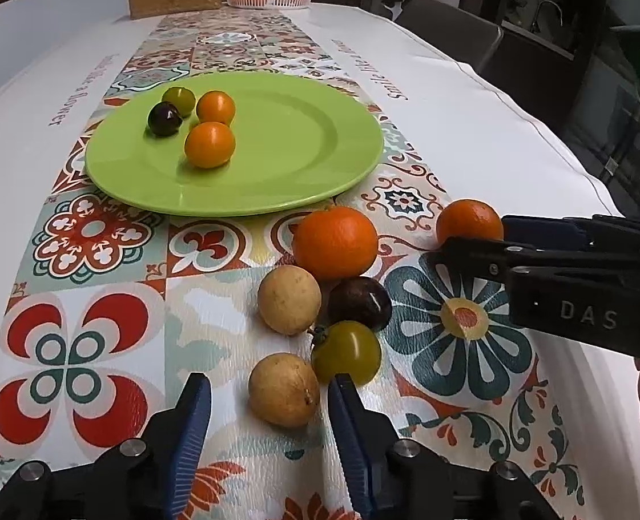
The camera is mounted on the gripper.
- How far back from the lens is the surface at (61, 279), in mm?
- 155mm
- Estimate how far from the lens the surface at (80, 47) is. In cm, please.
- 51.9cm
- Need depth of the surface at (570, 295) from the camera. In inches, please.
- 3.7in
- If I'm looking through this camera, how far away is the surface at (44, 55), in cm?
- 51.7cm
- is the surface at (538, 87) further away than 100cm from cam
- yes
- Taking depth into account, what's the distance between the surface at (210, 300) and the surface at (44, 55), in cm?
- 83.4cm
